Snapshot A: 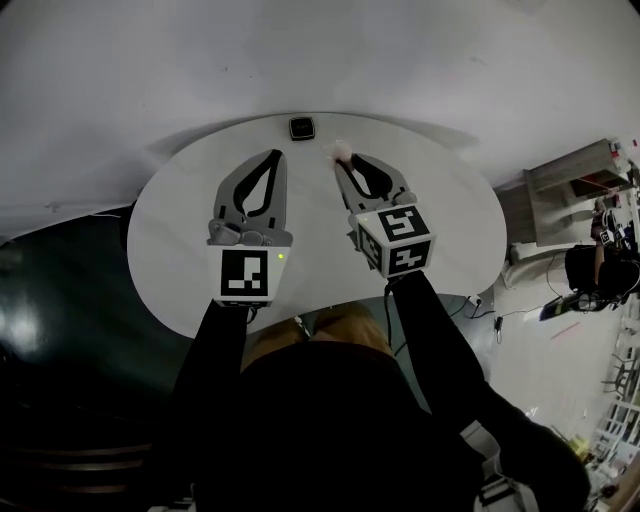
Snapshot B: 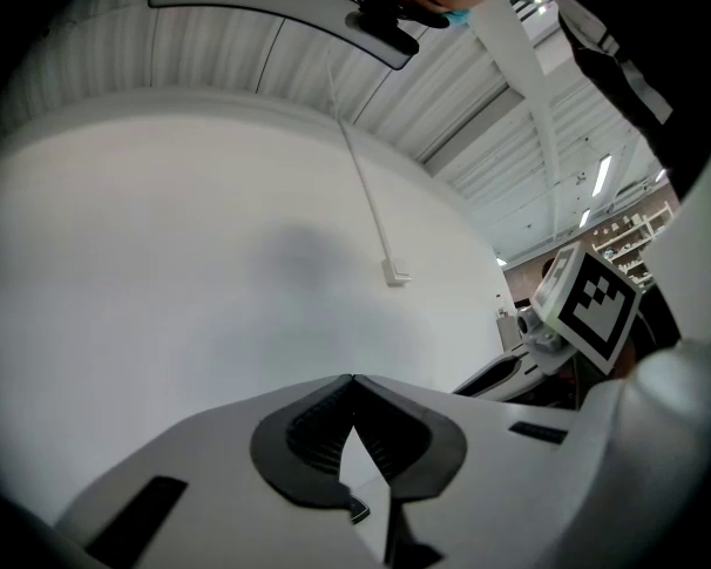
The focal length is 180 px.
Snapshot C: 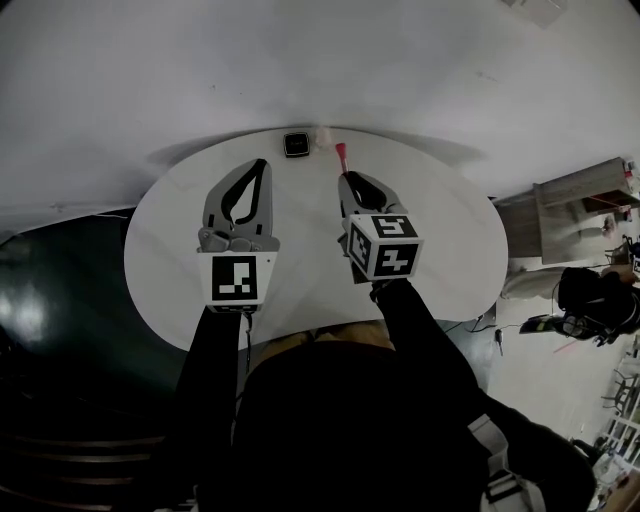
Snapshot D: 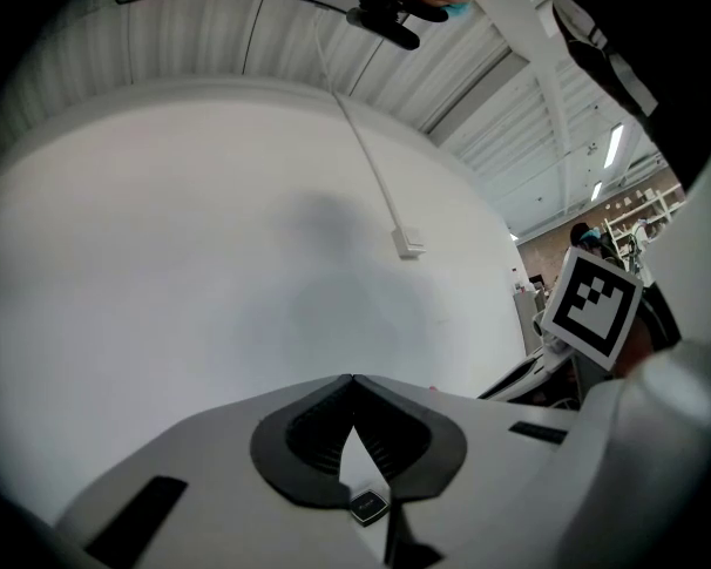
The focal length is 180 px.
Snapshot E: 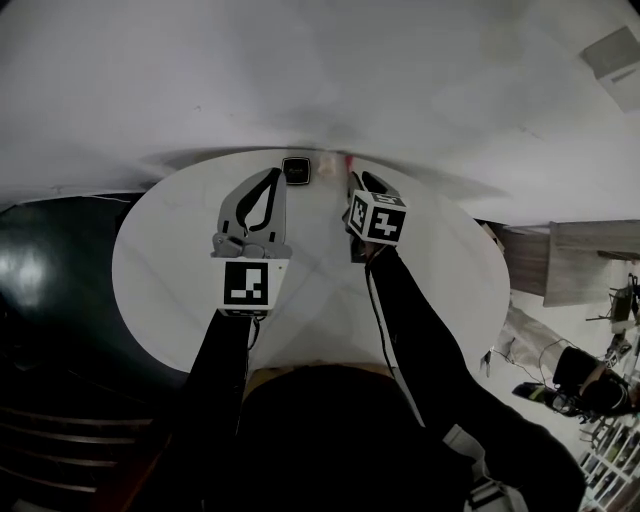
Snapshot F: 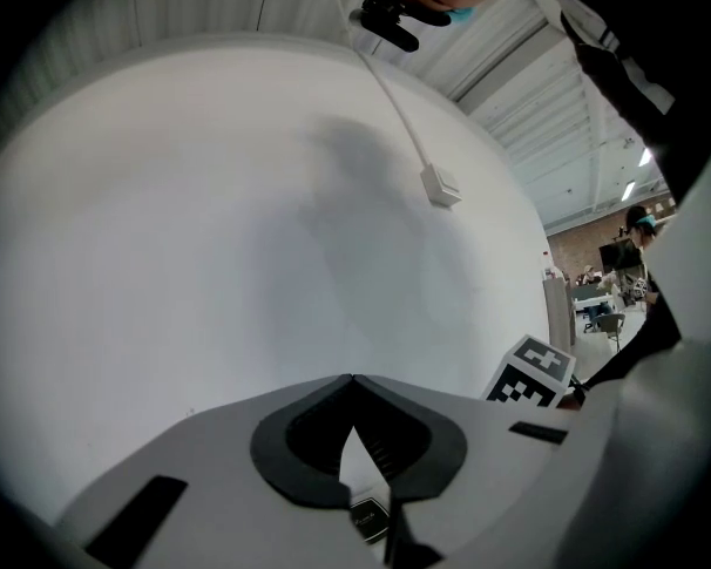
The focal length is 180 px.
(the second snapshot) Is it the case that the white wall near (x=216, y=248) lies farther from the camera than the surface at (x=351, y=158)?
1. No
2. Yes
1
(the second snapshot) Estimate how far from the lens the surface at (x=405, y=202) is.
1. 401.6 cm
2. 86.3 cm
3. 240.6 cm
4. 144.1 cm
2
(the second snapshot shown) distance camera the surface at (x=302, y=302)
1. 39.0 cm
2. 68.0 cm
1
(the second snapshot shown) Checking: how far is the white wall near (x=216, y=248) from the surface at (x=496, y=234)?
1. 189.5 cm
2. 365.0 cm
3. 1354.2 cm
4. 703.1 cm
2
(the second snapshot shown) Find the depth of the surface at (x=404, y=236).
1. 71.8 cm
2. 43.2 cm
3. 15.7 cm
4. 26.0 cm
1
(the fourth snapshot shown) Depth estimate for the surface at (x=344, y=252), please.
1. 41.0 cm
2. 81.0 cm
1
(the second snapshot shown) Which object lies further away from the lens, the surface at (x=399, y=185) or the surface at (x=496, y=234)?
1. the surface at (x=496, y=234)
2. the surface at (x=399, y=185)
1
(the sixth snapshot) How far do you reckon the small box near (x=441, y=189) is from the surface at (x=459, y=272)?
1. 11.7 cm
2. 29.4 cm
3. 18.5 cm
3
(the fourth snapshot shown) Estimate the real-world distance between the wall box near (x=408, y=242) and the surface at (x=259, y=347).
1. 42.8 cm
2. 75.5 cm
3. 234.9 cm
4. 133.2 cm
1
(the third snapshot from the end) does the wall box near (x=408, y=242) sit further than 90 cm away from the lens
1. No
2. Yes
1
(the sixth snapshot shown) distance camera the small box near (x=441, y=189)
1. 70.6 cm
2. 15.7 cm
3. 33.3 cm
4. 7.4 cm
3
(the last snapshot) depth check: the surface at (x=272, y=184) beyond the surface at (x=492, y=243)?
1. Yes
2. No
2
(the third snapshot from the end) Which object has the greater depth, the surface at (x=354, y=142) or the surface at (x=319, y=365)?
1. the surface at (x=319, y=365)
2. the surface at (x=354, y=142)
2
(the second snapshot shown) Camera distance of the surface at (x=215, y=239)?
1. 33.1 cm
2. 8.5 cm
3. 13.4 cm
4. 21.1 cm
1
